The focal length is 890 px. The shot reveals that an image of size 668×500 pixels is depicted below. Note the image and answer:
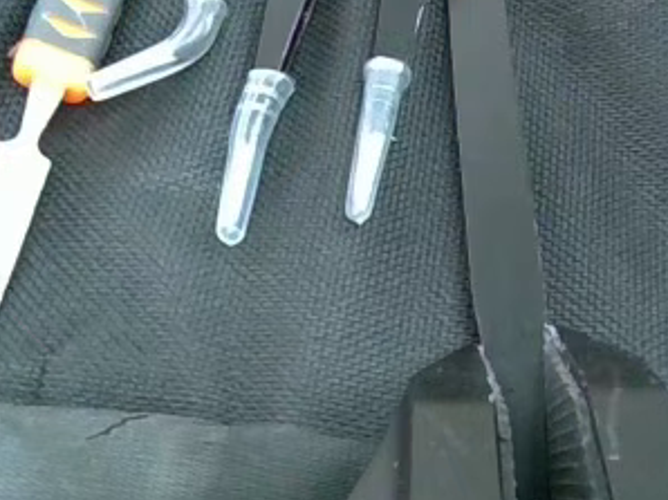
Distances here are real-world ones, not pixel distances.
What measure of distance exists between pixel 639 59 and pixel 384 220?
4.4 cm

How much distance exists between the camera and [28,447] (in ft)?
0.322

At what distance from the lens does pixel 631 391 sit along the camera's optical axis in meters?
0.075

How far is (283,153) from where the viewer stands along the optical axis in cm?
11.5

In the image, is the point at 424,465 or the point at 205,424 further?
the point at 205,424

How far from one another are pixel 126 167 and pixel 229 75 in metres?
0.018

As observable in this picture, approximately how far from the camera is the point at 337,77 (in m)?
0.120

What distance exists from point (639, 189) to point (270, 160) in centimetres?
4.8

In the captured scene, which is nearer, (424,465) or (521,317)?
(424,465)

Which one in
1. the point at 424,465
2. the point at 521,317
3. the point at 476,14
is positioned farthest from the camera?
the point at 476,14

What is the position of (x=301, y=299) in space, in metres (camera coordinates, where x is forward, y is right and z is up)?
(0.105, -0.004, -0.006)

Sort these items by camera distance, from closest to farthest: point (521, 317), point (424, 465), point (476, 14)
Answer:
point (424, 465) < point (521, 317) < point (476, 14)

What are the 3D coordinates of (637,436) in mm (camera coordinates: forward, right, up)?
(70, 25, -15)

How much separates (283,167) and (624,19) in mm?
54

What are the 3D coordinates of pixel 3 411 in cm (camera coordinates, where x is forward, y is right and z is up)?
(10.1, -3.6, -1.8)

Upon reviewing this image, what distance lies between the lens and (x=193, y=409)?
0.100 metres

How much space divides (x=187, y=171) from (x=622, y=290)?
56 millimetres

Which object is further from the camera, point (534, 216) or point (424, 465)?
point (534, 216)

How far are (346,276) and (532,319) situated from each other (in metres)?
0.023

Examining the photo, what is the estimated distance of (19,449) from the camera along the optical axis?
9.8 centimetres

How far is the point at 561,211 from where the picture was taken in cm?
11.0

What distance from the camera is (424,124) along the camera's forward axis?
11.6 centimetres

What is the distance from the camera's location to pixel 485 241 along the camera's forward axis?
0.104 metres
